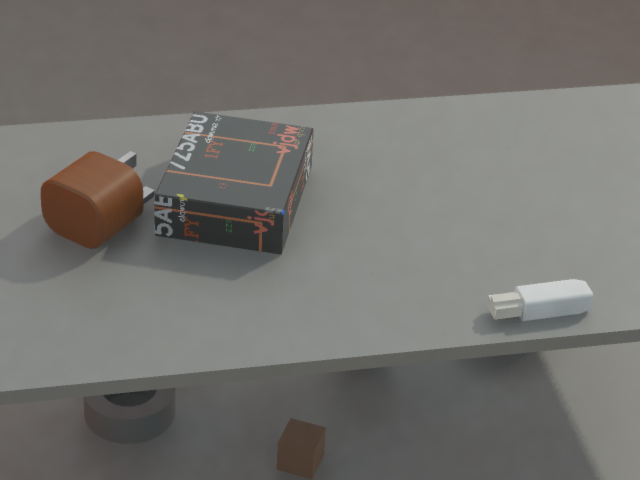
- What distance separates the point at (x=525, y=366) from the camera?
A: 972 mm
B: 1641 mm
- A: 972 mm
- how far is it the point at (x=412, y=467) to the box at pixel (x=234, y=182)
A: 197 mm
B: 344 mm
- A: 197 mm
- camera to the point at (x=193, y=34) distance pls
A: 5730 mm
B: 3650 mm
- B: 3650 mm
